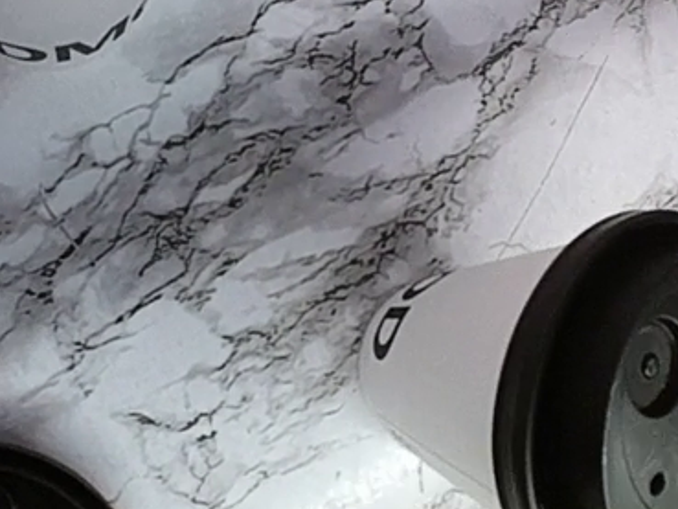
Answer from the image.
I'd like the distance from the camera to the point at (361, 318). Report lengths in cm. 21.6 centimeters from the camera.
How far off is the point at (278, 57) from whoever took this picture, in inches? Somewhere near 8.2 inches.
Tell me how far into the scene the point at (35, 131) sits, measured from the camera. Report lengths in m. Roughly 0.178 meters.
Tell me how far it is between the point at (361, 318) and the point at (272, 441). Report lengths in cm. My estimate is 5.2 centimeters.
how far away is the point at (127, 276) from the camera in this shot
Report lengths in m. 0.187 meters, roughly.
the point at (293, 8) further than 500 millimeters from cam No
